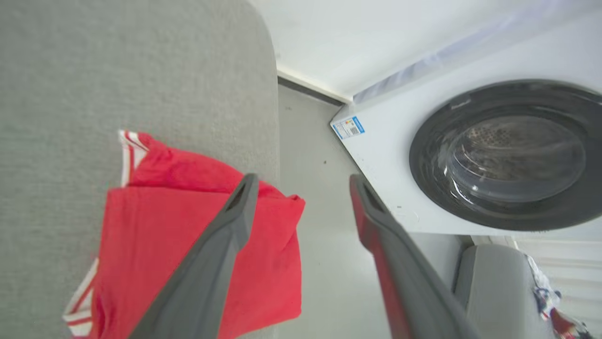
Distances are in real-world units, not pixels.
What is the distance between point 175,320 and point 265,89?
0.290 meters

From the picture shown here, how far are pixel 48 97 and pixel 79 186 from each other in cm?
7.0

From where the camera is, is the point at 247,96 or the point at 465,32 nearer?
the point at 247,96

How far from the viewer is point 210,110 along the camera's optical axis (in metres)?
0.245

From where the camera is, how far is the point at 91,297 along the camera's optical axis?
0.500ft

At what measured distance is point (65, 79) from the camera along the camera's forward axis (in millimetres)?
170

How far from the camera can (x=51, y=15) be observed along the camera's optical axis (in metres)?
0.171

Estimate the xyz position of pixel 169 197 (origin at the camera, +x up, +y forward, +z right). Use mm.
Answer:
(-22, 170, -97)

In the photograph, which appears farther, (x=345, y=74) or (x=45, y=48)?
(x=345, y=74)

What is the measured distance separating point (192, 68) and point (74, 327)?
23.6cm

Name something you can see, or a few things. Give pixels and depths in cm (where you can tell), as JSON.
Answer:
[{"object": "garment", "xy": [155, 226], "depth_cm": 16.5}, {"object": "white washing machine", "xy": [503, 155]}]

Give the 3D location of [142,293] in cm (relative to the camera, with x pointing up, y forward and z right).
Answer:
(-8.6, 15.5, -10.8)

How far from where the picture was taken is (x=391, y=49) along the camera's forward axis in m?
0.618

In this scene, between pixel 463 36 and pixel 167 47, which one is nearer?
pixel 167 47

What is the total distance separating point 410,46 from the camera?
59.9 cm

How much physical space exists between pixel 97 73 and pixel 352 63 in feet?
2.020

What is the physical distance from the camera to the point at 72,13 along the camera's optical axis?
0.182m

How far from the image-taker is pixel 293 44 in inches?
23.27
